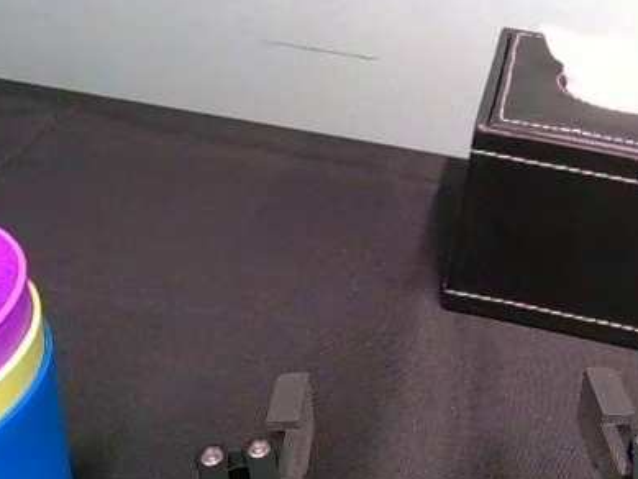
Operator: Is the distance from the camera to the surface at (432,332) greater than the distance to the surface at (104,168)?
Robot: Nope
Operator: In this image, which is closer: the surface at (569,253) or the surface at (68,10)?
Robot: The surface at (569,253)
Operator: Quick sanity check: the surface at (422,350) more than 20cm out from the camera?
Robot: Yep
